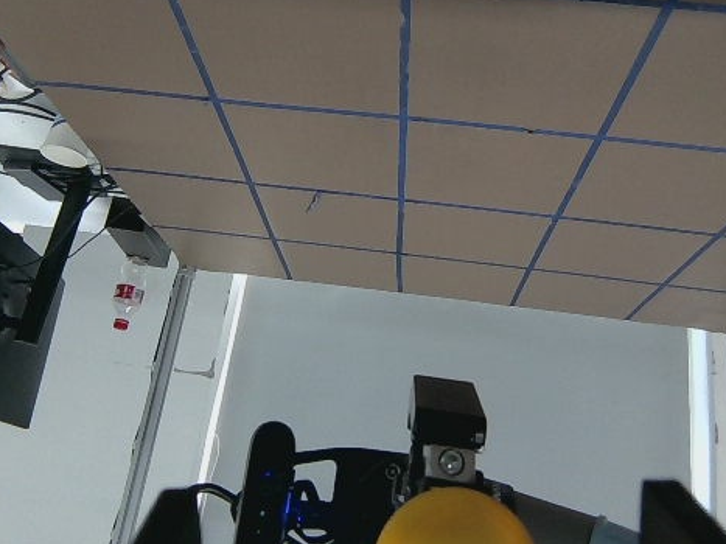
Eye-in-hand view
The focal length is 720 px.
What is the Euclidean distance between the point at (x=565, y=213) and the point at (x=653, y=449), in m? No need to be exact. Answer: 1.37 m.
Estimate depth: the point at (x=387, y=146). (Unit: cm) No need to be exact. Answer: 96 cm.
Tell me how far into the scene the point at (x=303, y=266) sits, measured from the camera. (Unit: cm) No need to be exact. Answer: 149 cm.
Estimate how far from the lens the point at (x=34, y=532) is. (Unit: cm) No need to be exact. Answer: 236 cm.
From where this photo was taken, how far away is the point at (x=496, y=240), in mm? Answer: 1220 mm.
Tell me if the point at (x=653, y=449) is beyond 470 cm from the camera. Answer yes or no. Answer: No.
